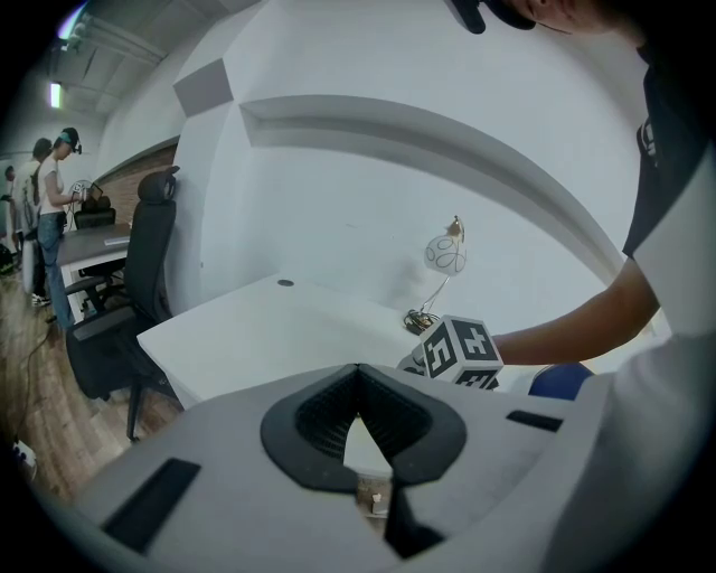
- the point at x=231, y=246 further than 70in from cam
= no
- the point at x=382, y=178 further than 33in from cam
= no
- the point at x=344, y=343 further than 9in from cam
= yes
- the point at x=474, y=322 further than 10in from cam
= no
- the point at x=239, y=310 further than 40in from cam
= no
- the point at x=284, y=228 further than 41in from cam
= no
